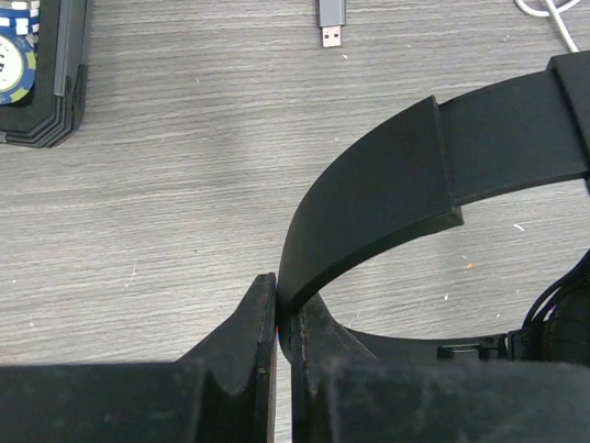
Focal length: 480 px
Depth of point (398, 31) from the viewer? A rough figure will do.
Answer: About 32 centimetres from the camera.
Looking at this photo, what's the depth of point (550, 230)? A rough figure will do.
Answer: About 37 centimetres from the camera.
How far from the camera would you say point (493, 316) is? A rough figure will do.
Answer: Maybe 37 centimetres.
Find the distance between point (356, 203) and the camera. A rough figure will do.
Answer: I'd estimate 9 centimetres.
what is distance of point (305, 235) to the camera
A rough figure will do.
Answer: I'd estimate 10 centimetres.
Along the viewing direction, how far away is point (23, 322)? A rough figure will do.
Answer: Depth: 30 centimetres.
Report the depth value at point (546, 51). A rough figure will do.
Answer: It's about 34 centimetres away.
